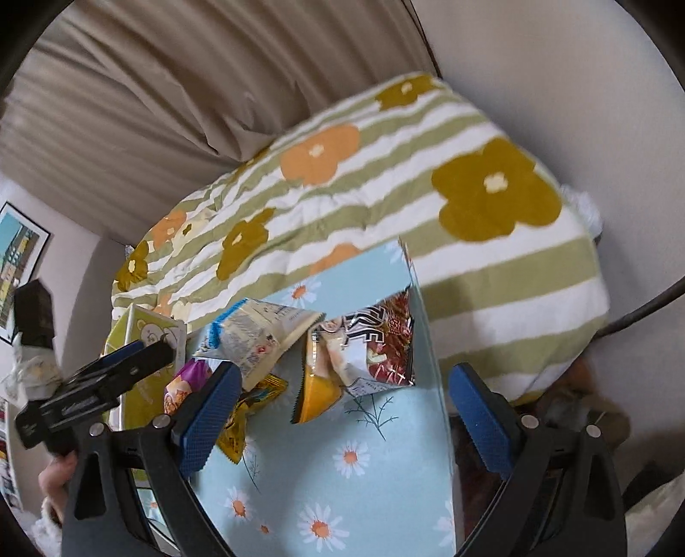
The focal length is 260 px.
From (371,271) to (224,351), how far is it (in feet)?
0.563

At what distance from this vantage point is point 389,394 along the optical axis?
20.8 cm

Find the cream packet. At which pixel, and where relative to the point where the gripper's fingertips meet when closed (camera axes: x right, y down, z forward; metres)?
(261, 338), offset (-0.077, 0.007, 0.106)

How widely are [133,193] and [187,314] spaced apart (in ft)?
2.857

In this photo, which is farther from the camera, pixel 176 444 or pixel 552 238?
pixel 552 238

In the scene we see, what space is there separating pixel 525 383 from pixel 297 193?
0.692m

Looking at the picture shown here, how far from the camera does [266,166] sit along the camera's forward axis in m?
0.785

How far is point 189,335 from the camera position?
1.307ft

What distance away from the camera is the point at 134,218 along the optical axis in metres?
1.097

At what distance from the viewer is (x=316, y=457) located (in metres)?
0.214

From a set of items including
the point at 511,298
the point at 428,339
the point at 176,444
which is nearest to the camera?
the point at 176,444

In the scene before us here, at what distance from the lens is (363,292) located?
0.263 meters

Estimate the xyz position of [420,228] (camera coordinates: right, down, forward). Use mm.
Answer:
(143, -117, 460)

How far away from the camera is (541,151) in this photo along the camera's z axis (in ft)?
1.458

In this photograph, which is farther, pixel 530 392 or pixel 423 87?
pixel 423 87

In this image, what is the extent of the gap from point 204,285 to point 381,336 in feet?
2.491

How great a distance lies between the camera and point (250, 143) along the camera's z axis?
0.904 m

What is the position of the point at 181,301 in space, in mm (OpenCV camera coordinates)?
(-576, 34, 814)
